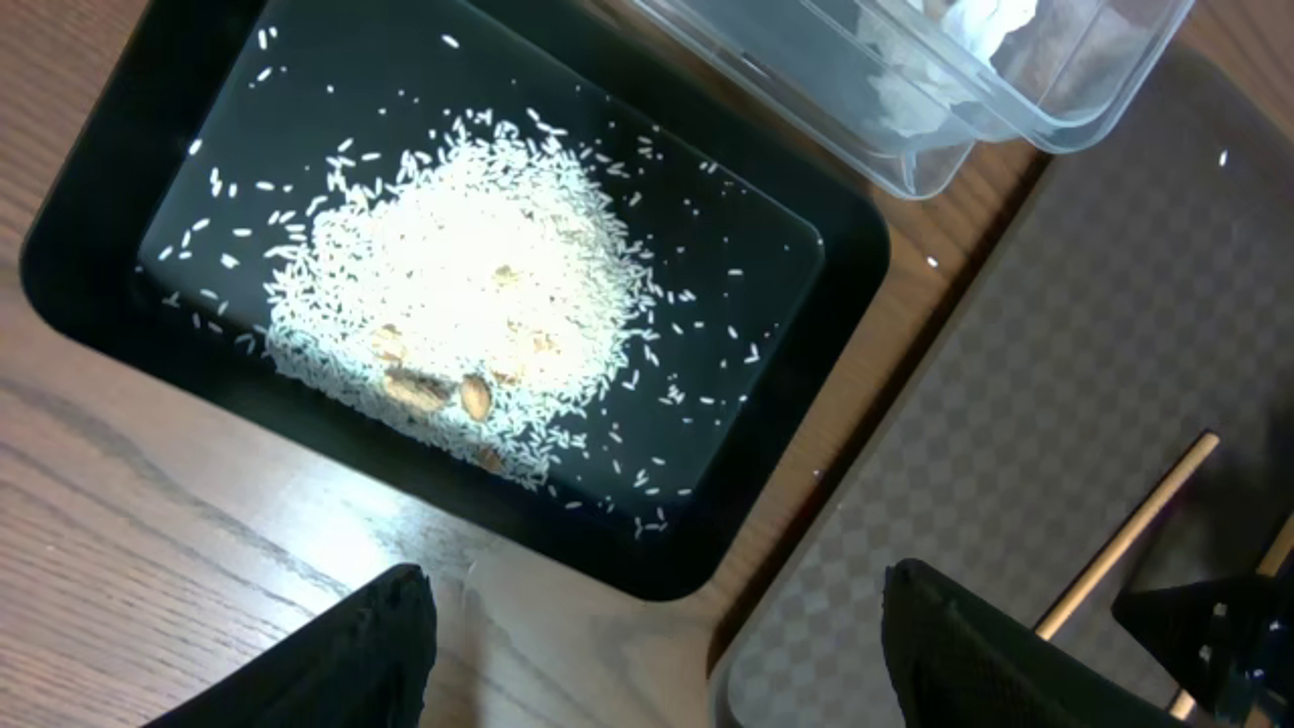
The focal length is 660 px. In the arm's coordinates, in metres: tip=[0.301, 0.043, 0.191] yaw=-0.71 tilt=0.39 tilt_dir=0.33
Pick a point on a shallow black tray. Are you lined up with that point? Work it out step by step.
Shallow black tray: pixel (91, 300)
Where the gripper would land: (559, 386)
Gap right in the picture: about -0.169 m
Gap up in the picture: about 0.038 m
Picture right, in the arm's axes = (cos(yaw), sin(yaw)) = (cos(-0.71), sin(-0.71)) = (0.758, -0.652)
Picture up, in the arm's axes = (-sin(yaw), cos(yaw)) = (0.652, 0.758)
Move = gap right * picture right + gap up * picture up = -0.169 * (0.758, -0.652) + 0.038 * (0.652, 0.758) = (-0.103, 0.139) m
Goal = tip + move = (0.301, 0.043) + (-0.103, 0.139) = (0.198, 0.182) m
Length of the move = sqrt((-0.103)^2 + 0.139^2) = 0.173 m
Lined up (within 0.02 m)? 0.173 >= 0.02, so no
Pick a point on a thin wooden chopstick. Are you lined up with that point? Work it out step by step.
Thin wooden chopstick: pixel (1206, 443)
Where the gripper would land: (559, 386)
Gap right in the picture: about 0.352 m
Gap up in the picture: about -0.039 m
Picture right, in the arm's axes = (cos(yaw), sin(yaw)) = (cos(-0.71), sin(-0.71)) = (0.758, -0.652)
Picture up, in the arm's axes = (-sin(yaw), cos(yaw)) = (0.652, 0.758)
Move = gap right * picture right + gap up * picture up = 0.352 * (0.758, -0.652) + (-0.039) * (0.652, 0.758) = (0.241, -0.259) m
Goal = tip + move = (0.301, 0.043) + (0.241, -0.259) = (0.542, -0.216) m
Length of the move = sqrt(0.241^2 + (-0.259)^2) = 0.354 m
Lined up (within 0.02 m)? 0.354 >= 0.02, so no
